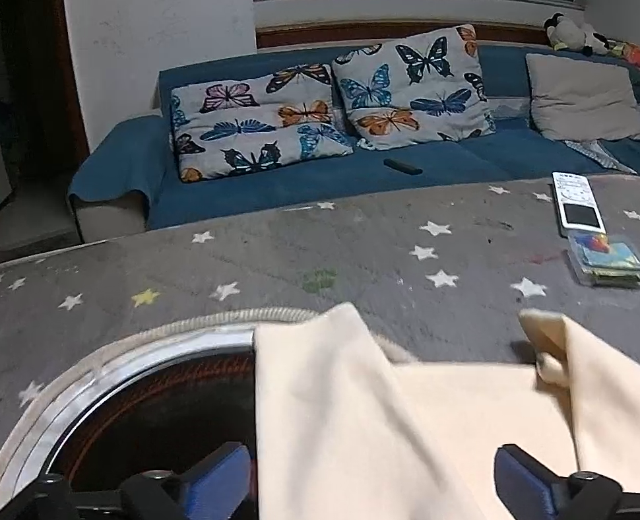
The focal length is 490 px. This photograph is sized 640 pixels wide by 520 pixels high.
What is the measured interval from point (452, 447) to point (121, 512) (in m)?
0.200

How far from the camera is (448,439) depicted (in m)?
0.245

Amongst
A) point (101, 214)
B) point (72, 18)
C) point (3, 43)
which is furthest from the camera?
point (3, 43)

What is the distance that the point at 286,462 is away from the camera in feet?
0.798

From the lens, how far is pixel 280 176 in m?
1.579

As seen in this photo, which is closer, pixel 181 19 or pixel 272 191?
pixel 272 191

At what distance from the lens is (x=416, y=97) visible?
1.847 m

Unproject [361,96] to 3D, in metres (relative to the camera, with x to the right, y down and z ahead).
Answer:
(0.150, -0.642, 1.835)

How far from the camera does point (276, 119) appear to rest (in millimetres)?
1756

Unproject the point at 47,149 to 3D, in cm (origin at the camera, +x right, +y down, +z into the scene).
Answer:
(-199.2, -86.5, 313.8)

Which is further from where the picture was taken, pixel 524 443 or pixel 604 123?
pixel 604 123

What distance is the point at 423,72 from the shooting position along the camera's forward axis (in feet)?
6.031

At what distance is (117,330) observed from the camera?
1.219 ft

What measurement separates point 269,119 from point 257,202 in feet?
1.648

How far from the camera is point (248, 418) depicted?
284 millimetres

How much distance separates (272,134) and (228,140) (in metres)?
0.157

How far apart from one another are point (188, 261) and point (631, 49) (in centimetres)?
269.4
